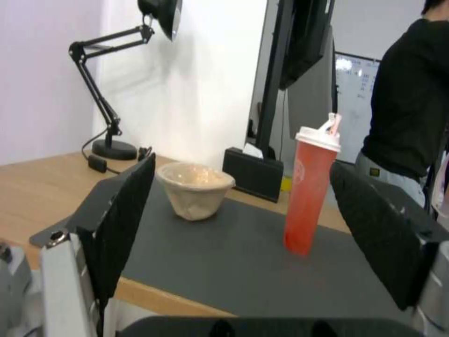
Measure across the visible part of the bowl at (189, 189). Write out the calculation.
Physical size ~ 14.0 cm
Opposite edges: (158, 179), (221, 201)
Apparent size = sqrt((221 - 158)**2 + (201 - 179)**2) = 67 px
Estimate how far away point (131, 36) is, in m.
0.95
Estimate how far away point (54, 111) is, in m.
0.85
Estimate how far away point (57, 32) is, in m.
0.81
